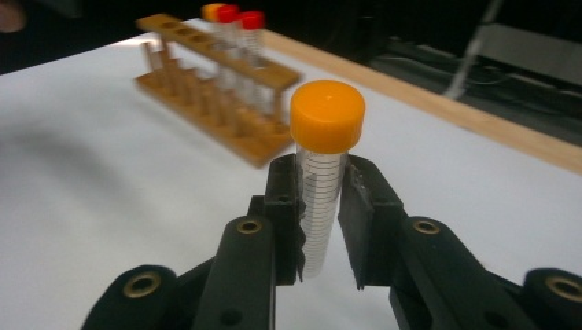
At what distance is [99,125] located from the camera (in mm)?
356

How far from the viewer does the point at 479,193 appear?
0.304 m

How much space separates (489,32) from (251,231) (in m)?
1.735

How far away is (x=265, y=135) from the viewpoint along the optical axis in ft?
1.089

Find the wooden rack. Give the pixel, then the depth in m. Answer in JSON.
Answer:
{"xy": [216, 96], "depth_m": 0.312}

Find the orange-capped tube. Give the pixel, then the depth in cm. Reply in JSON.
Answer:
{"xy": [324, 179], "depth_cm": 8.2}

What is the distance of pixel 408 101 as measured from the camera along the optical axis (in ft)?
1.507

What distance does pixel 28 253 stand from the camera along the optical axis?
0.237 meters

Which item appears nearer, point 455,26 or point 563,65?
point 563,65

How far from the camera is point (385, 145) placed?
13.84 inches

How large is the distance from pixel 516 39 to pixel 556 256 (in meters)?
1.500

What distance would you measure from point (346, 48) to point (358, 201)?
1.690 meters

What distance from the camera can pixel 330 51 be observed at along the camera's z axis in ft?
5.282

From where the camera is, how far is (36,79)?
0.424 metres

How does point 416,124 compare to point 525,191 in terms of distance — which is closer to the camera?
point 525,191

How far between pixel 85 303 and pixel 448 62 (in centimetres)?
217.7

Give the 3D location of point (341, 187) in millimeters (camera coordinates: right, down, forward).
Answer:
(16, 7, 92)

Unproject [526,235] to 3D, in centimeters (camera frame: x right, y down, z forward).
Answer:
(21.4, 6.5, 26.9)

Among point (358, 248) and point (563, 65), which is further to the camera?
point (563, 65)
